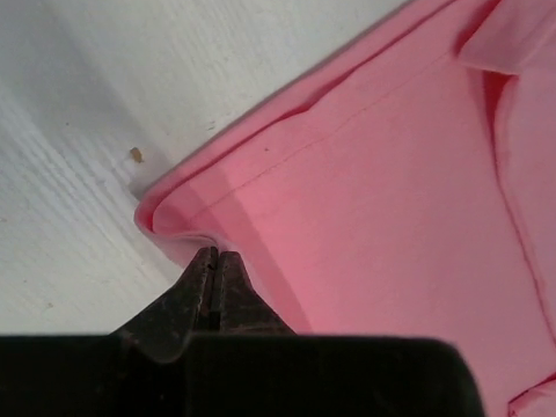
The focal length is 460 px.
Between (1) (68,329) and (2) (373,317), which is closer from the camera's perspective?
(1) (68,329)

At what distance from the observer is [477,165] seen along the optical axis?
23.6 centimetres

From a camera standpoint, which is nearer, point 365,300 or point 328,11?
point 328,11

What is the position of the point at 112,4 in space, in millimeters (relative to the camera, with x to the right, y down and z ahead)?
(-51, -63, 135)

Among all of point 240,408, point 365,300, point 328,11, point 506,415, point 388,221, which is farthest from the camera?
point 506,415

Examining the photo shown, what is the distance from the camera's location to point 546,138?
24.4cm

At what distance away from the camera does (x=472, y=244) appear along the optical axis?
273 millimetres

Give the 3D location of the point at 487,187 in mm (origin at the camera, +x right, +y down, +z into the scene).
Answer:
(109, -11, 249)

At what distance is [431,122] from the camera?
208 millimetres

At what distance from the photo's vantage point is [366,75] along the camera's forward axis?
0.181 m

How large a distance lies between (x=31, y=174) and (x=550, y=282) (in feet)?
1.089

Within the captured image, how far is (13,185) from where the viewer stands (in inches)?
6.01

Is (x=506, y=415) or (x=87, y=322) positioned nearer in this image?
(x=87, y=322)

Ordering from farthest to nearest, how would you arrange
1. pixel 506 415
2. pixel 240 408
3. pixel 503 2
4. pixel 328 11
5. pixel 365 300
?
pixel 506 415, pixel 365 300, pixel 503 2, pixel 328 11, pixel 240 408

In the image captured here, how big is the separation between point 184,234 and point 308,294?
86 millimetres

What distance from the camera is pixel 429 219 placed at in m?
0.246

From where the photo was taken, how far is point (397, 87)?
0.191 m

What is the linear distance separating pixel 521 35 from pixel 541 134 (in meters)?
0.074

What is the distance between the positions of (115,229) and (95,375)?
0.153 metres

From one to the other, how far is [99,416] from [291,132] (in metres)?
0.155

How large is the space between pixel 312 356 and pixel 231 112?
145 mm

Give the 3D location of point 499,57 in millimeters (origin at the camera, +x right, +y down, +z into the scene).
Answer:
(84, -58, 180)

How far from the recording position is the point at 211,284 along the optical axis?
111 mm
